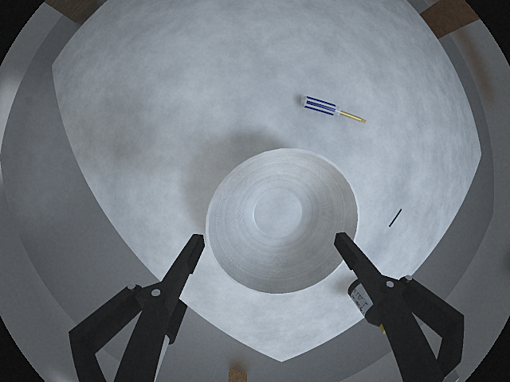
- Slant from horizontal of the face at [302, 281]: 80 degrees
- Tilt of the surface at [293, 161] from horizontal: 64 degrees
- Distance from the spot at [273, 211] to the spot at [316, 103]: 0.158 m
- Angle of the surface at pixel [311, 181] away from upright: 40 degrees
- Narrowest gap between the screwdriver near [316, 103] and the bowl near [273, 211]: 0.080 m
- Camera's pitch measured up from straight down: 10 degrees
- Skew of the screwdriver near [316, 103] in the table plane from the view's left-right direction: 9 degrees
